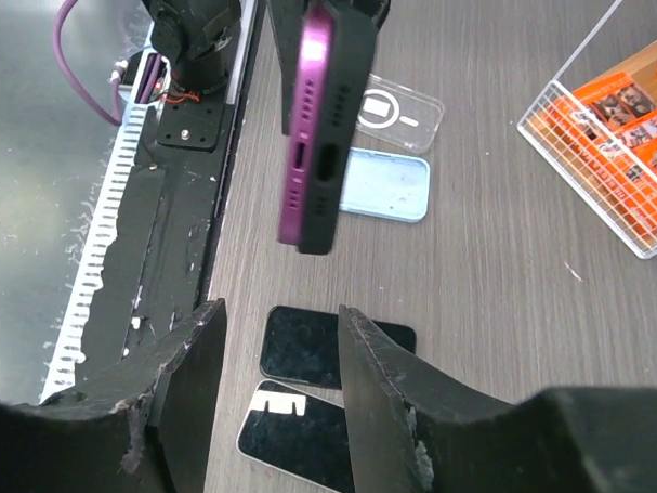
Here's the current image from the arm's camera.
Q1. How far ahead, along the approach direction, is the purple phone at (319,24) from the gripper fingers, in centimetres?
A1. Roughly 4.7cm.

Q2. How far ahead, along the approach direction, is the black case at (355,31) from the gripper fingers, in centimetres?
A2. Roughly 4.3cm.

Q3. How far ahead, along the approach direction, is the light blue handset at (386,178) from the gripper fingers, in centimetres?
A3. Roughly 32.2cm.

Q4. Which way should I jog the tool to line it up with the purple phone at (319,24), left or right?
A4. Right.

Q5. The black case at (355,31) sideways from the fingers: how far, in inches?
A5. 0.8in to the right.

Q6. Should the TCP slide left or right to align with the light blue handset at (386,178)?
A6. Right.

